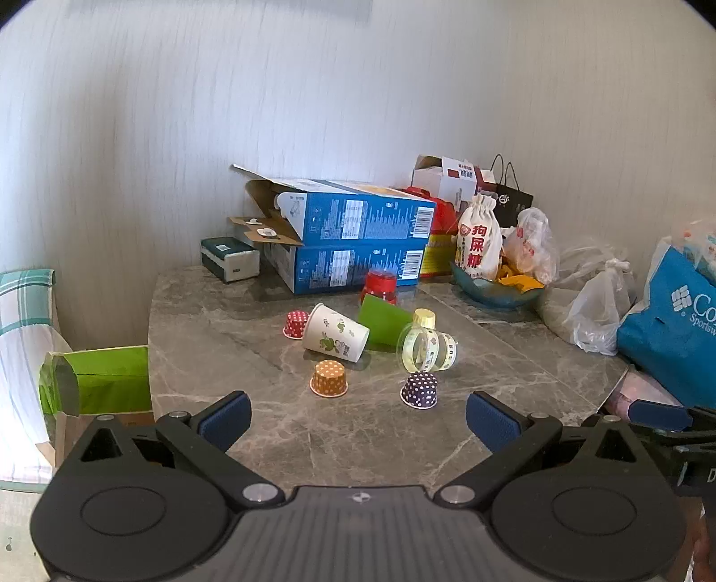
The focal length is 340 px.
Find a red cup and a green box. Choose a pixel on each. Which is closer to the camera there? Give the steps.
Red cup: pixel (380, 286), depth ~ 61.6 cm
Green box: pixel (101, 378), depth ~ 37.5 cm
Comparison: 37.5 < 61.6
Closer: green box
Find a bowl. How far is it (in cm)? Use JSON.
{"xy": [496, 286], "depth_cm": 67.2}
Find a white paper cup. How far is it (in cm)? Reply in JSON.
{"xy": [335, 332], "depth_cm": 45.6}
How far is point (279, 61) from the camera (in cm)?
61.0
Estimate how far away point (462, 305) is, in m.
0.724
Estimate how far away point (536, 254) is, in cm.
66.6
